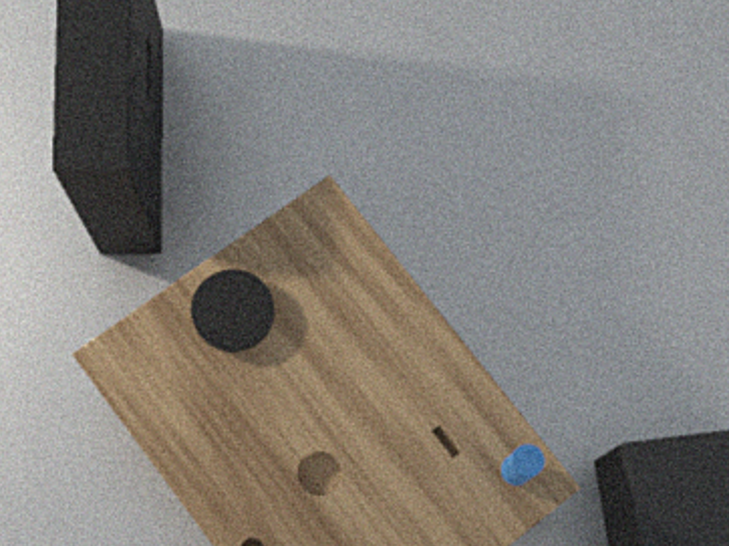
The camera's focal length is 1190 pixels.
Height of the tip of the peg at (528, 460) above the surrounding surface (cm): 2.8
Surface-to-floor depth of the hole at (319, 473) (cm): 0.5
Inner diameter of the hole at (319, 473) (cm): 1.8
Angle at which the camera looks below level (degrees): 73
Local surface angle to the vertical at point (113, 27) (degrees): 90
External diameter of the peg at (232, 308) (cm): 3.3
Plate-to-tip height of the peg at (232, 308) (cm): 0.6
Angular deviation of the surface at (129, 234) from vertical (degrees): 0
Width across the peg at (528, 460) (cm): 1.2
